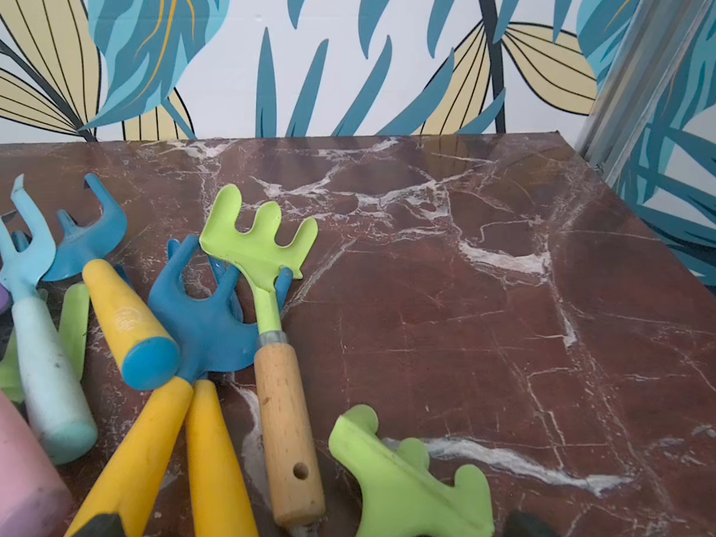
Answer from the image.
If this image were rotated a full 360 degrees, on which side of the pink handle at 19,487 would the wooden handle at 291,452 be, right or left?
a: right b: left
a: right
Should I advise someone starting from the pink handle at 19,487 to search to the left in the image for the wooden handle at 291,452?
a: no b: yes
a: no
